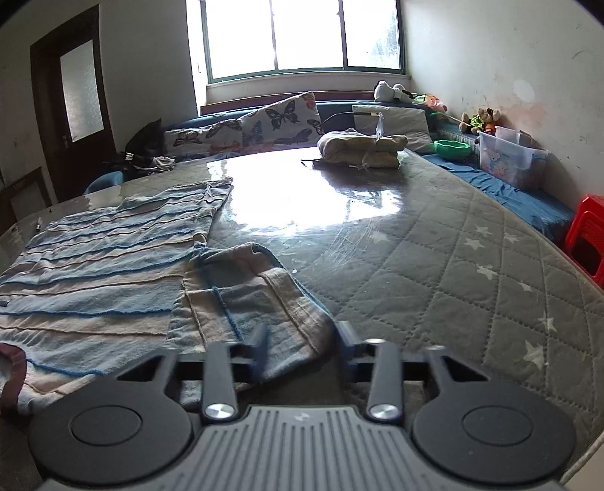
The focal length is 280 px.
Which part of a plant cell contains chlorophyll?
Chlorophyll is found in the chloroplasts.
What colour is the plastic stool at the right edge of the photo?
The plastic stool is red.
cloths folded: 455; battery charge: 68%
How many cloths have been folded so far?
455 cloths
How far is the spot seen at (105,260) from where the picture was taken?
Approximately 0.271 meters.
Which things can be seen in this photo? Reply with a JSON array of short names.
["striped cloth", "grey quilted cover with stars", "window", "door", "pillows", "folded beige cloth", "soft toys", "green bowl", "clear plastic bin", "red stool", "black gripper"]
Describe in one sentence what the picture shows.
A black gripper faces a striped cloth spread on a grey quilted surface with stars, with pillows, toys and a bright window at the back of the room.
